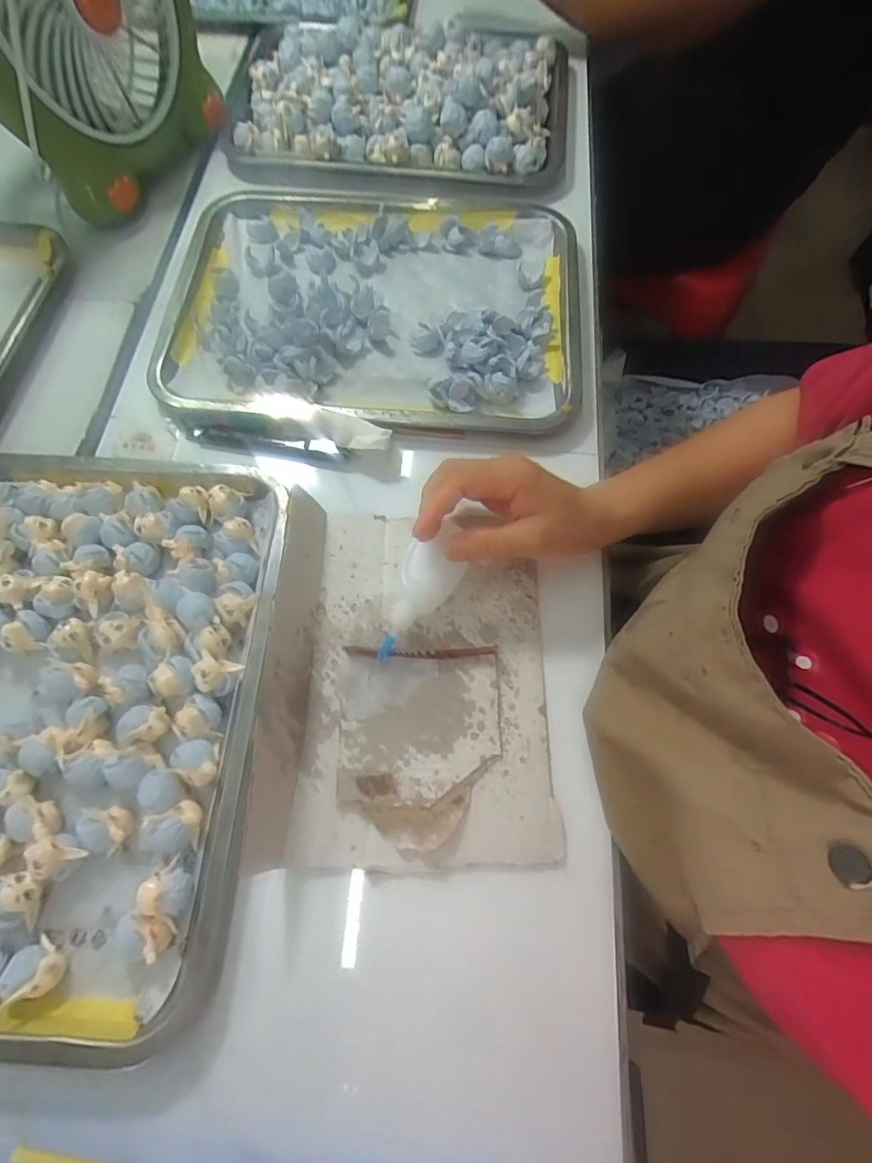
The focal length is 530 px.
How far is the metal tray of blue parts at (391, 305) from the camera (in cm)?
45.8
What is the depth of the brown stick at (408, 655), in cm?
35.1
